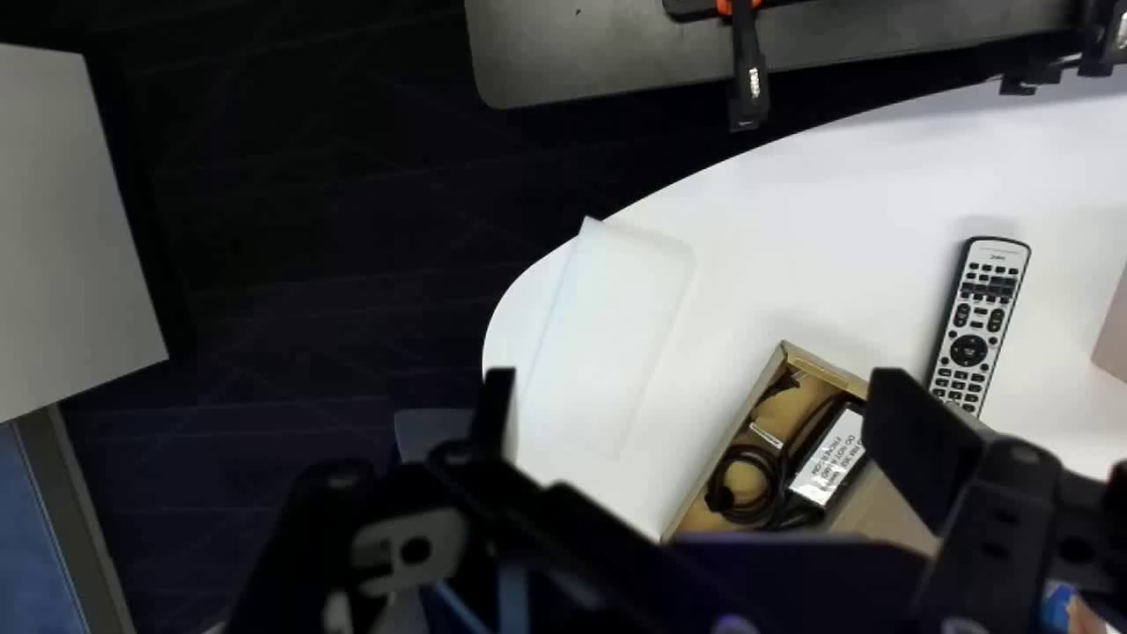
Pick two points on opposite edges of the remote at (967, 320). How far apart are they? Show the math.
Real span ≈ 5.3 cm
Opposite edges: (945, 314), (1006, 332)
Apparent span = sqrt((1006 - 945)^2 + (332 - 314)^2) = 64 px
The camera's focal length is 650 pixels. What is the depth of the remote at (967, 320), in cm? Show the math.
Distance = focal length * real span / apparent span = 650 * 5.3 / 64 = 53.8 cm
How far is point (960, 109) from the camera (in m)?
0.545
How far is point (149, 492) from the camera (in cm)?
190.5
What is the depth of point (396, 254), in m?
1.533
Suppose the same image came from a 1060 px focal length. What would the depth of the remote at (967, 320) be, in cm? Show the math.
Distance = focal length * real span / apparent span = 1060 * 5.3 / 64 = 87.8 cm
